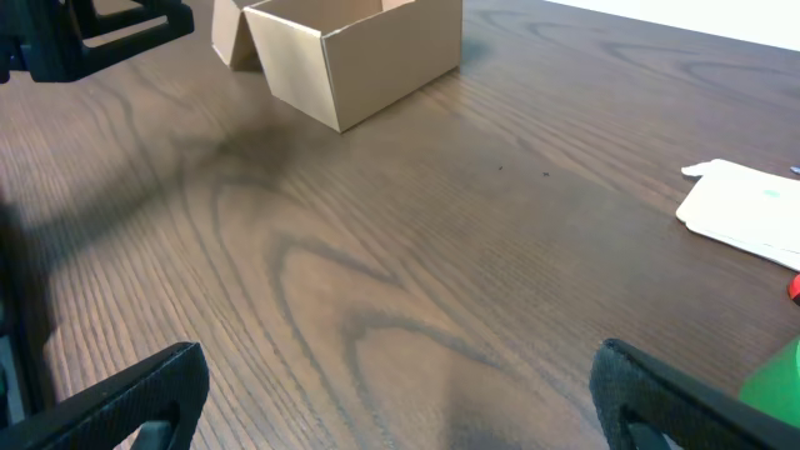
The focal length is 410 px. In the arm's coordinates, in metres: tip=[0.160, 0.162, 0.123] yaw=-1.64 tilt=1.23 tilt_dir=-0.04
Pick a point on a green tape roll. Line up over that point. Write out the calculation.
Green tape roll: at (770, 389)
Where the gripper would land: below the picture
Error right in the picture ≈ 0.163 m
Error up in the picture ≈ 0.037 m
Picture right, in the arm's axes = (cos(yaw), sin(yaw)) = (cos(-1.64), sin(-1.64)) = (-0.069, -0.998)
Picture up, in the arm's axes = (-sin(yaw), cos(yaw)) = (0.998, -0.069)
Move = error right · picture right + error up · picture up = 0.163 · (-0.069, -0.998) + 0.037 · (0.998, -0.069) = (0.026, -0.165) m
New position = tip + move = (0.160, 0.162) + (0.026, -0.165) = (0.186, -0.003) m
Distance to move = √(0.026² + (-0.165)²) = 0.167 m
Lined up to begin with (within 0.02 m)? 0.167 ≥ 0.02, so no
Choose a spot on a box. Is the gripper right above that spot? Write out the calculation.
Box: at (351, 51)
Where the gripper would land: below the picture
Error right in the picture ≈ -0.048 m
Error up in the picture ≈ 0.329 m
Picture right, in the arm's axes = (cos(yaw), sin(yaw)) = (cos(-1.64), sin(-1.64)) = (-0.069, -0.998)
Picture up, in the arm's axes = (-sin(yaw), cos(yaw)) = (0.998, -0.069)
Move = error right · picture right + error up · picture up = -0.048 · (-0.069, -0.998) + 0.329 · (0.998, -0.069) = (0.332, 0.025) m
New position = tip + move = (0.160, 0.162) + (0.332, 0.025) = (0.492, 0.187) m
Distance to move = √(0.332² + 0.025²) = 0.333 m
Lined up (within 0.02 m)? 0.333 ≥ 0.02, so no
